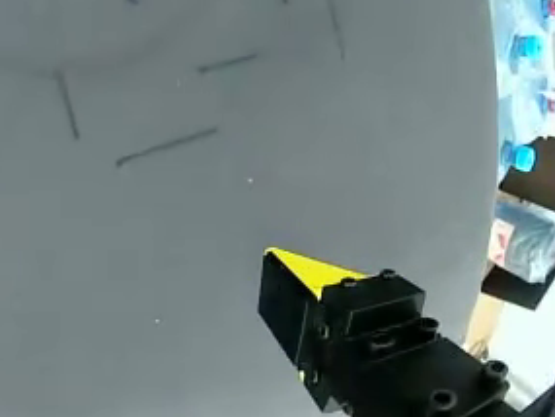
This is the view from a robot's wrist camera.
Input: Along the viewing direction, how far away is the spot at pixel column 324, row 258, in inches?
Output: 11.1 in.
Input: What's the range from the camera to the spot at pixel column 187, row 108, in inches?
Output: 8.0 in.
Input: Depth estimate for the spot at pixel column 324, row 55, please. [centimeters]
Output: 22.8 cm.
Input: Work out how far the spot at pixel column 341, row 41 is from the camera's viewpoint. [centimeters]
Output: 23.1 cm.
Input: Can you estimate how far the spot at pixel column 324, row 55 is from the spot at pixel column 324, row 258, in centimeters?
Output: 13.1 cm.
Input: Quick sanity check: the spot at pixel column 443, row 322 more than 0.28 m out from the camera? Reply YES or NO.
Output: YES.
